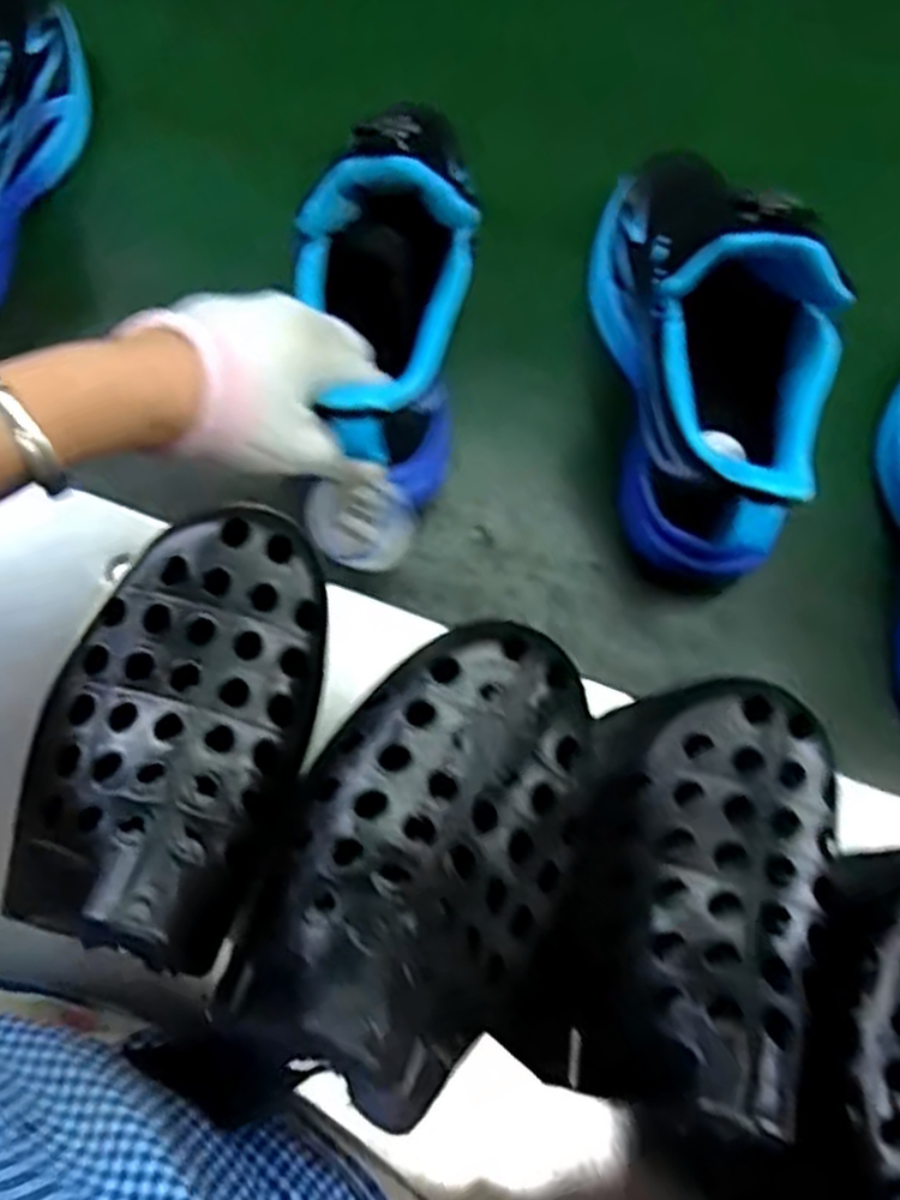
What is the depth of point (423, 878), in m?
0.232
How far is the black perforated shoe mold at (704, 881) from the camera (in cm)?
31.3
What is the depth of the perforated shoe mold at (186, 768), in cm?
28.3
